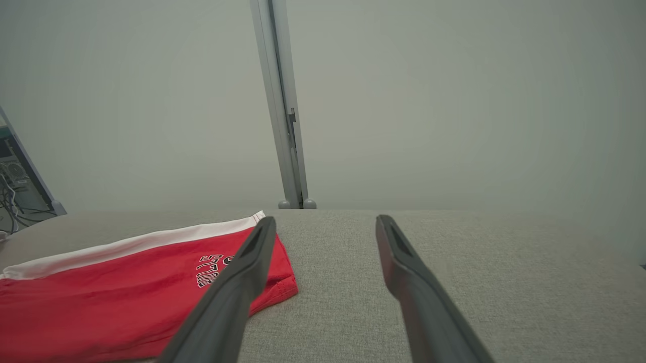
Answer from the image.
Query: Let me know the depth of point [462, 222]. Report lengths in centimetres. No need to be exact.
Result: 37 centimetres
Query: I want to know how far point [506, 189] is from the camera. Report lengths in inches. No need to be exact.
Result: 24 inches
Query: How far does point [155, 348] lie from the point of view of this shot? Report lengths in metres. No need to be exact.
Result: 0.20 metres
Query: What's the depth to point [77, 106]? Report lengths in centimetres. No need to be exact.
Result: 73 centimetres
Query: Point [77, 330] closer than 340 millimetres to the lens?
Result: yes
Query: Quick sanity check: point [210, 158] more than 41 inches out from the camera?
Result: no
